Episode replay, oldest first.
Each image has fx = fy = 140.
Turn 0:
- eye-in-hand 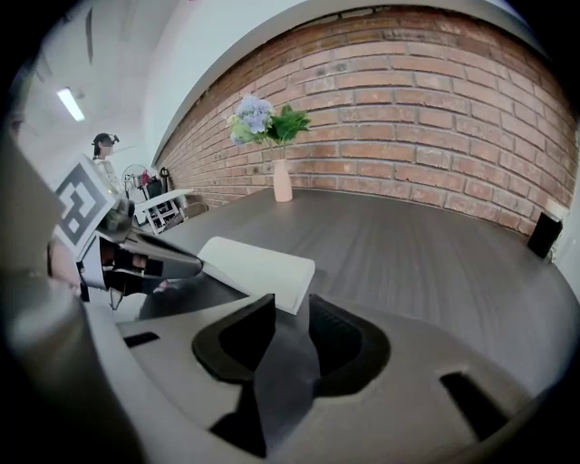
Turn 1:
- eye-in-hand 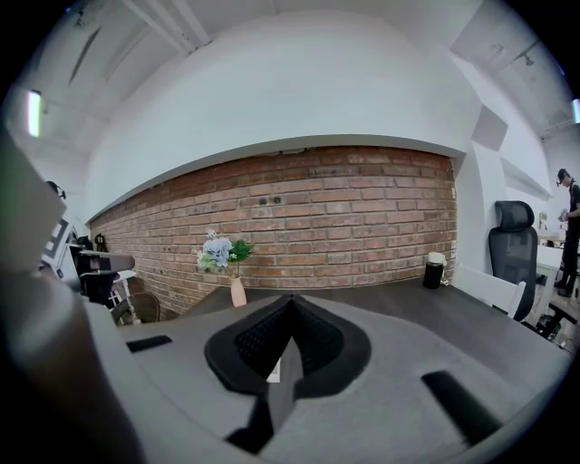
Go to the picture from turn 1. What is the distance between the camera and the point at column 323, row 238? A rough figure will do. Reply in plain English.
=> I'd estimate 620 mm.
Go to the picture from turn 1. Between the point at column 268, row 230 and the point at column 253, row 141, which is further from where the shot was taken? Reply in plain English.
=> The point at column 268, row 230 is further.
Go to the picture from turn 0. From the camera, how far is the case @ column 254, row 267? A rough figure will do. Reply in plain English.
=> About 149 mm from the camera.
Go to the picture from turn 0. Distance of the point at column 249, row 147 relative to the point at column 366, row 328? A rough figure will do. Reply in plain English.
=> ~781 mm
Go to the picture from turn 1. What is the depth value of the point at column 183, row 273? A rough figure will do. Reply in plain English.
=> I'd estimate 747 mm.
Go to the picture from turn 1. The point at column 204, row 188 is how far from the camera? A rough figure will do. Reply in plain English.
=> I'd estimate 691 mm.
